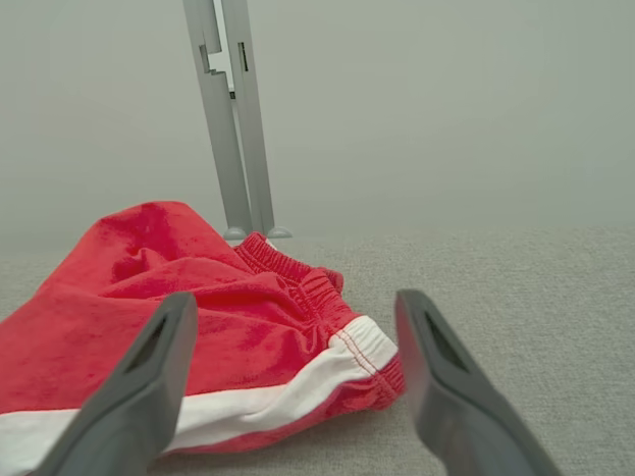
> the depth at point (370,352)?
211 millimeters
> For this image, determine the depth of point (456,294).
337 millimeters
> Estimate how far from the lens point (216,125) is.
702 millimeters
